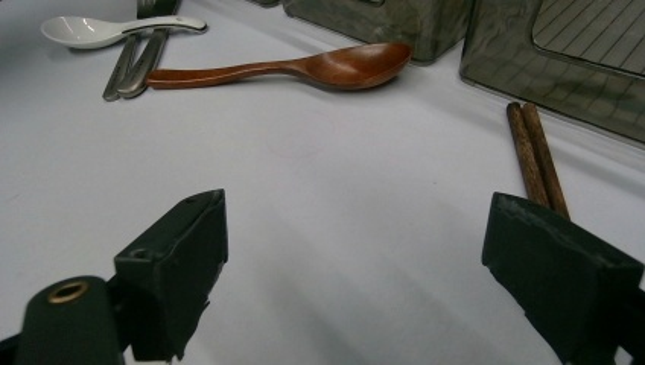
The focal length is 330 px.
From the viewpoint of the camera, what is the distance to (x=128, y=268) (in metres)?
0.06

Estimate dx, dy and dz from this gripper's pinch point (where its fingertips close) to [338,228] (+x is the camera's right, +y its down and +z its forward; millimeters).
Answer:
(-2, 14, 31)

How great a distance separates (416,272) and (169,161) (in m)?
0.14

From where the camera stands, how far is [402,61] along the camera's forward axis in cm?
19.1

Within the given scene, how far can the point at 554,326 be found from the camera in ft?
0.22

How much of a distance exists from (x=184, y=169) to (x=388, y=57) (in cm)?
13.3

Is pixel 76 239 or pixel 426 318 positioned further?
pixel 76 239

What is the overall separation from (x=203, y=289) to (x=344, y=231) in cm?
7.5

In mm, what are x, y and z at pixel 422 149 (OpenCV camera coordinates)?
(51, -16, 167)

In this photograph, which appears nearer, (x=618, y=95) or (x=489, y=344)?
(x=489, y=344)

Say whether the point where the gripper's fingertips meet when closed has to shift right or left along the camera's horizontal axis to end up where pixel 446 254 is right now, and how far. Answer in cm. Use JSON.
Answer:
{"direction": "right", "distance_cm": 4.0}

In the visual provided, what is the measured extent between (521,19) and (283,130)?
0.13 metres

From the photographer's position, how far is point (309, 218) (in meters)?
0.15

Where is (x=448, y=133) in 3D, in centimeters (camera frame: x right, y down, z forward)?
(6.6, -2.6, 17.2)

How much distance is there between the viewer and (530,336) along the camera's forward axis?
108mm

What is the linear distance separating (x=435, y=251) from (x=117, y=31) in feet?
1.01

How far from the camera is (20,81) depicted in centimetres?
26.9

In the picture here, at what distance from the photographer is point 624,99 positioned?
5.72 inches

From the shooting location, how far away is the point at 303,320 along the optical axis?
0.397 ft

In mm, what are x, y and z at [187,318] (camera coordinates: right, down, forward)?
(-29, 29, 71)

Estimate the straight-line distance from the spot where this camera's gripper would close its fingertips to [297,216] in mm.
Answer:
44

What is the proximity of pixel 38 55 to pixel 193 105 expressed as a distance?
200mm

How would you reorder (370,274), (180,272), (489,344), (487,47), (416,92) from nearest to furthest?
(180,272)
(489,344)
(370,274)
(487,47)
(416,92)

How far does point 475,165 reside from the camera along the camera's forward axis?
157mm

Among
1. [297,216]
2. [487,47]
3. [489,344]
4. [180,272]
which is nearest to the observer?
[180,272]

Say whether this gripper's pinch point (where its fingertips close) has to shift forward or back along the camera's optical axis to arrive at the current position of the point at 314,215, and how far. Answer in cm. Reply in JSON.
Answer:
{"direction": "forward", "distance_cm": 3.8}

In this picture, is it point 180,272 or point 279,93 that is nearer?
point 180,272
